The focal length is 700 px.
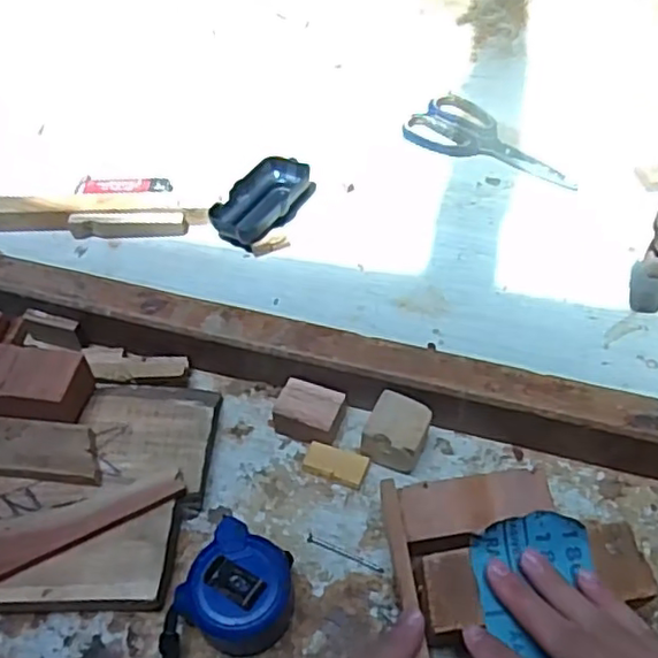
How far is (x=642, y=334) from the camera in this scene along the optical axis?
1.837 ft

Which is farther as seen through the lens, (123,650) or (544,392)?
(544,392)

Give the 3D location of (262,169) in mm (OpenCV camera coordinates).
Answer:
(-62, -149, 657)

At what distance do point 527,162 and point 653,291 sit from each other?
18.5cm

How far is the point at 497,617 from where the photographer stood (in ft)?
1.22

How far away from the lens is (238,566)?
399mm

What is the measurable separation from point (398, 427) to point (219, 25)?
2.064ft

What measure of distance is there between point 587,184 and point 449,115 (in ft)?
0.53

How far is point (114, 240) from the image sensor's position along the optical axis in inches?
24.85

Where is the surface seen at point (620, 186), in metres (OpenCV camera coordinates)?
(0.281, -0.137, 0.675)

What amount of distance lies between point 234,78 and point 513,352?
0.47 m

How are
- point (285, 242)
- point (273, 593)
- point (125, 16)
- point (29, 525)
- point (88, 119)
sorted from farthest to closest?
1. point (125, 16)
2. point (88, 119)
3. point (285, 242)
4. point (29, 525)
5. point (273, 593)

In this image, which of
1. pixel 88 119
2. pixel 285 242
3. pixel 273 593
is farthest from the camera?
pixel 88 119

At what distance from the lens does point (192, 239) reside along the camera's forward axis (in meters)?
0.63

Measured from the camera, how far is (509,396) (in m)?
0.47

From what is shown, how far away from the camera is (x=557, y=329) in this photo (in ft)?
1.85

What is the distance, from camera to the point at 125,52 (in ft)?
2.74

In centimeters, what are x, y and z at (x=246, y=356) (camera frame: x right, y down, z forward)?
(-6.0, 2.0, 51.2)

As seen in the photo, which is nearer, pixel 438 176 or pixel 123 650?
pixel 123 650

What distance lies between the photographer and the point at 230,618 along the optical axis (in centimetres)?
38.3

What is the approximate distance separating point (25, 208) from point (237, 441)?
31.3 cm

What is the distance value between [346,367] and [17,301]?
260 mm

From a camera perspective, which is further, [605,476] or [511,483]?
[605,476]
